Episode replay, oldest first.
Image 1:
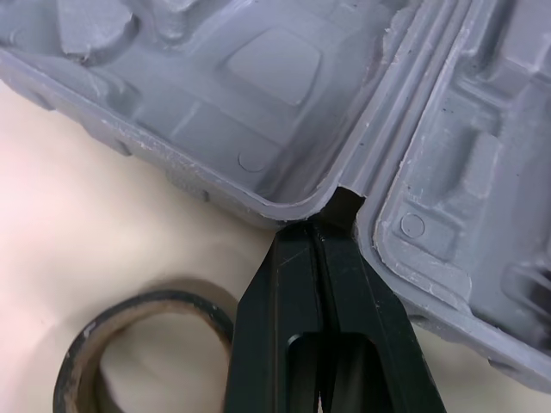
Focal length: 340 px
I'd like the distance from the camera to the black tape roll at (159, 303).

8.8 cm.

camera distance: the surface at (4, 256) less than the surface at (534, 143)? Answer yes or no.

Yes.

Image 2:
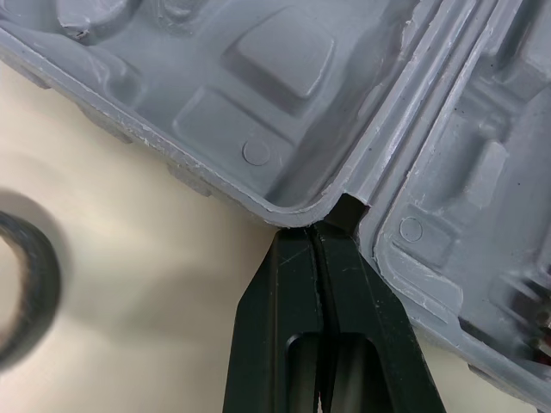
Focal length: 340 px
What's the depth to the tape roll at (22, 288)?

8.4 cm.

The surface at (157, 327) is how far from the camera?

8.9 cm.

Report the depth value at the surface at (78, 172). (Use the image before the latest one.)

10.0 cm.

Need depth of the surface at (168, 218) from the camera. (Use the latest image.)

9.3 cm.

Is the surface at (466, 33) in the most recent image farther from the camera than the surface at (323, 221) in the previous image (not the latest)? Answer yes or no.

Yes.

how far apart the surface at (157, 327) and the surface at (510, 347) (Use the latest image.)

10.5 cm.

